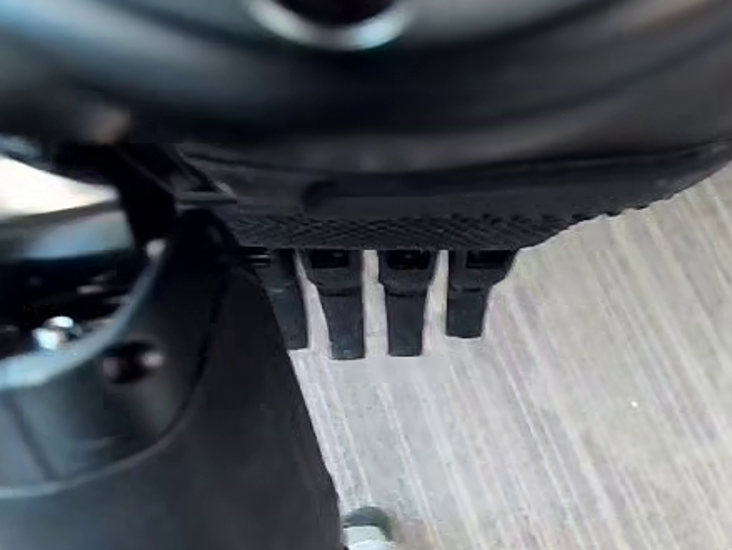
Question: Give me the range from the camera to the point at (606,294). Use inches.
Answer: Close to 25.6 in.

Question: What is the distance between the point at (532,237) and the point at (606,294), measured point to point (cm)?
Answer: I'd say 61.9 cm.

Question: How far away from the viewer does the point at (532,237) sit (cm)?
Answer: I'd say 10.3 cm.

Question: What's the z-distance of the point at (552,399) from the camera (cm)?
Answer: 60.5 cm or so.

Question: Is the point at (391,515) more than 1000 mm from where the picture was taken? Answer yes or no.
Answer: No

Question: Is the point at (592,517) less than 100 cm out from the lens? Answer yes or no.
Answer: Yes

